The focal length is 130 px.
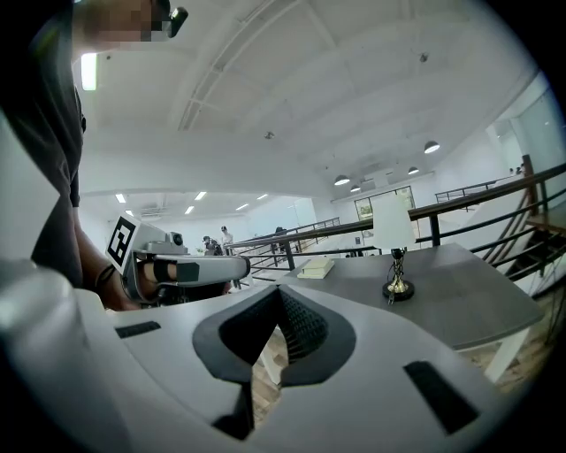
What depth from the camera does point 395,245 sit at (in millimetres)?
368

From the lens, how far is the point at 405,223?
35.6cm

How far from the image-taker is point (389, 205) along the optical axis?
0.400 m

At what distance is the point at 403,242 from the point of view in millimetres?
350

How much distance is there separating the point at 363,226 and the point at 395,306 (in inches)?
30.78

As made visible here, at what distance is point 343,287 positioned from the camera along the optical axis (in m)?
0.608

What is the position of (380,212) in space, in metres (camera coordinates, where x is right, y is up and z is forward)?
(0.361, 0.041, 0.429)

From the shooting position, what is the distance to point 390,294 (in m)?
0.399

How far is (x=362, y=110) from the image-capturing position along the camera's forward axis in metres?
2.653

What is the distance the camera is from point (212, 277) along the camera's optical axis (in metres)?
0.126

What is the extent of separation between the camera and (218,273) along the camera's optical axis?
5.08 inches

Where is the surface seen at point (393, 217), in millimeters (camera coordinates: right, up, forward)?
(384, 23, 385)

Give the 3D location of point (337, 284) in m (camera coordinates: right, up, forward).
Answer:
(0.297, -0.331, 0.663)
